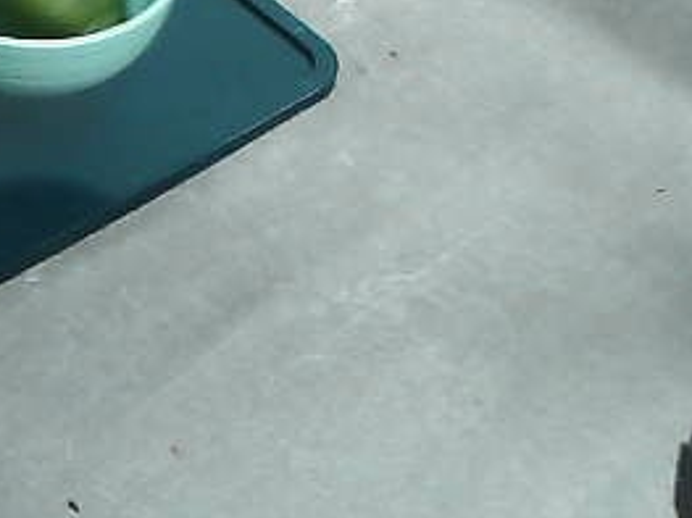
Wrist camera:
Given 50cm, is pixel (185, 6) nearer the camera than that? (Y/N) N
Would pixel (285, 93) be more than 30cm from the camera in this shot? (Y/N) Y
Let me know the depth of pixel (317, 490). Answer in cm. 45.5
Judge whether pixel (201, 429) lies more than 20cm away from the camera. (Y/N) Y
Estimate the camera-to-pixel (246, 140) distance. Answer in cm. 56.2
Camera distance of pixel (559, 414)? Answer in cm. 49.7
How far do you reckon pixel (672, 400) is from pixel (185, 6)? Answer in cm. 30.8
